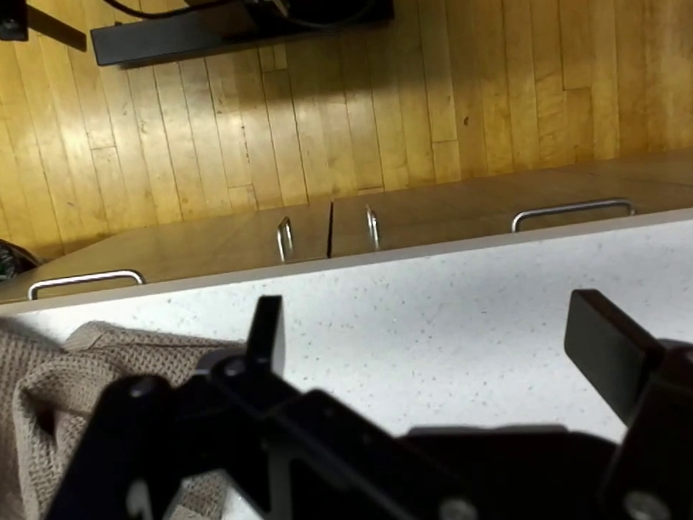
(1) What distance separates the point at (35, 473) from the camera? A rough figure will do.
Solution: 29 cm
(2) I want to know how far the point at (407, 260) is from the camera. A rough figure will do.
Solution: 34 cm
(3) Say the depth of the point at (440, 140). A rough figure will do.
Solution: 126 cm
